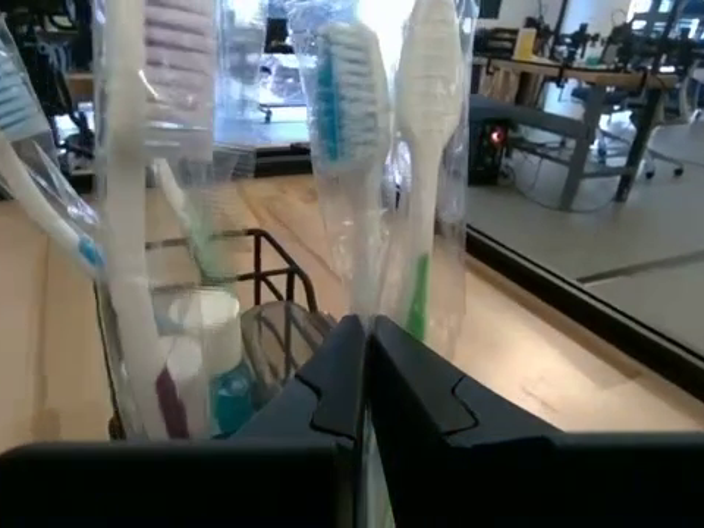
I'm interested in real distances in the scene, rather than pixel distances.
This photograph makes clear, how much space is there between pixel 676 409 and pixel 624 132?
3.769m

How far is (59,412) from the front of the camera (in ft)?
0.790

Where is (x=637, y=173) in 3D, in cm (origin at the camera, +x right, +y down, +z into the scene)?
(212.9, -67.6, 364.5)

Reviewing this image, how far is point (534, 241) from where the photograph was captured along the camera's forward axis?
2552 mm

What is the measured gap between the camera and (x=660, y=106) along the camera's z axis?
3173 mm

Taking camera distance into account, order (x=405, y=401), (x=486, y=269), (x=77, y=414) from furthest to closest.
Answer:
(x=486, y=269) > (x=77, y=414) > (x=405, y=401)

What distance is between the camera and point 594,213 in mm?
3042

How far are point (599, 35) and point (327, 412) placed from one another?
13.147 ft

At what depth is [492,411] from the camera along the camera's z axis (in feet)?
0.215

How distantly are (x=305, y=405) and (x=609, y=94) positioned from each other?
11.534 feet

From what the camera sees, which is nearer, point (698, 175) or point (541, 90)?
point (541, 90)

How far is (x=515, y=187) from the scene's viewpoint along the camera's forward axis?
336.0cm

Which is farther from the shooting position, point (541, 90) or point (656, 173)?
point (656, 173)

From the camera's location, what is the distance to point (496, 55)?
346.9 cm

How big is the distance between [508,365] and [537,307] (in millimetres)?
87

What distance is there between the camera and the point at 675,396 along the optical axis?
0.966ft

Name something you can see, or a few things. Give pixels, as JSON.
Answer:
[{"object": "small white-capped tube", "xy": [204, 319]}, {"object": "caddy", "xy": [276, 288]}]

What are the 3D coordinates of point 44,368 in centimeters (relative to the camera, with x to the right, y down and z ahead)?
(-18.0, 6.1, 26.8)
